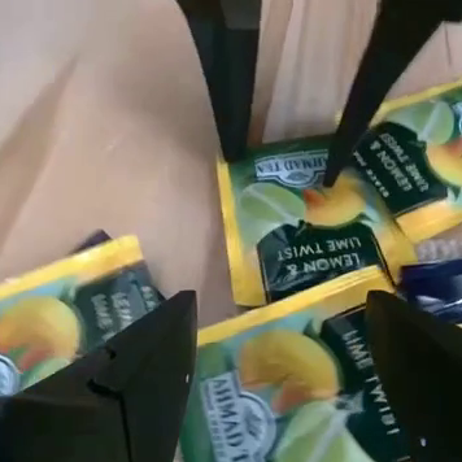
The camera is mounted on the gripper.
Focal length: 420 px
* **the yellow-green lemon tea sachet at (309,232) real width (meters):** 0.062
* **the yellow-green lemon tea sachet at (309,232) camera depth (meters):** 0.157
